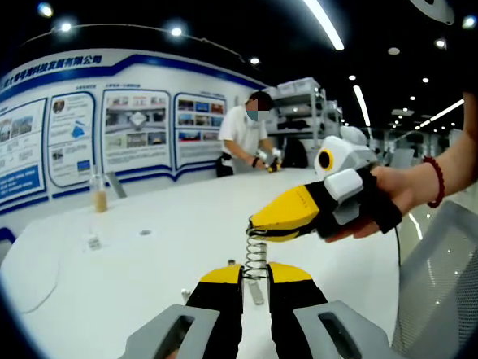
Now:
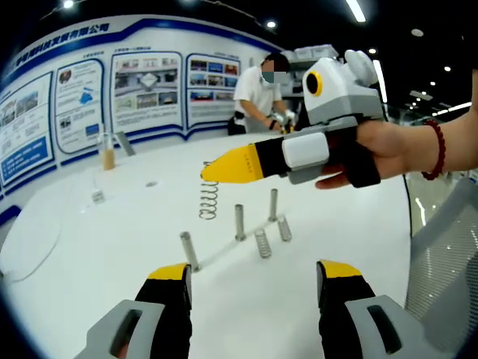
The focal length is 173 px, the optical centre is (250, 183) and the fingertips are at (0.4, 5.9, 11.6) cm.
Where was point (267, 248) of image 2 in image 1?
[260, 296]
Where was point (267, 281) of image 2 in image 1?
[261, 324]
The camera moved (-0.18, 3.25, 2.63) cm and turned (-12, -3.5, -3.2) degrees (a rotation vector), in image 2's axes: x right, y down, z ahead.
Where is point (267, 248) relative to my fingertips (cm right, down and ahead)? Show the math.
Same point in image 1: (260, 296)
Lens distortion: too large to triangulate
Estimated depth ≈ 22.7 cm
Right of the camera ≈ 2.4 cm
Down from the camera ≈ 9.0 cm
Offset = (right, down, depth) − fingertips = (2.4, 9.0, 22.7) − (0.4, 5.9, 11.6) = (2.0, 3.1, 11.1) cm
Is that point where the fingertips would close? no
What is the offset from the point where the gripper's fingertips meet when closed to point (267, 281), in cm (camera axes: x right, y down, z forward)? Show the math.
Same point in image 1: (261, 324)
Lens distortion: too large to triangulate
Estimated depth ≈ 18.0 cm
Right of the camera ≈ 2.0 cm
Down from the camera ≈ 11.5 cm
Offset = (right, down, depth) − fingertips = (2.0, 11.5, 18.0) − (0.4, 5.9, 11.6) = (1.6, 5.6, 6.4) cm
Is that point where the fingertips would close? no
